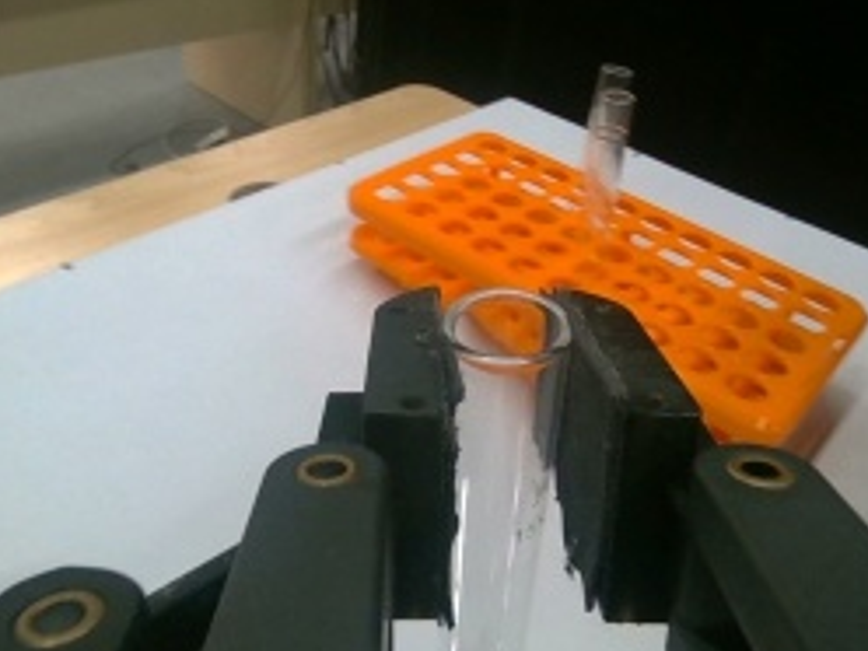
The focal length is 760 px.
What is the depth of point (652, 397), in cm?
8.0
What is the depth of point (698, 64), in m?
1.127
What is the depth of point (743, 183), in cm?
113.7
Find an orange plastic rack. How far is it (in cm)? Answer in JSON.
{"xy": [474, 211], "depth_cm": 40.0}
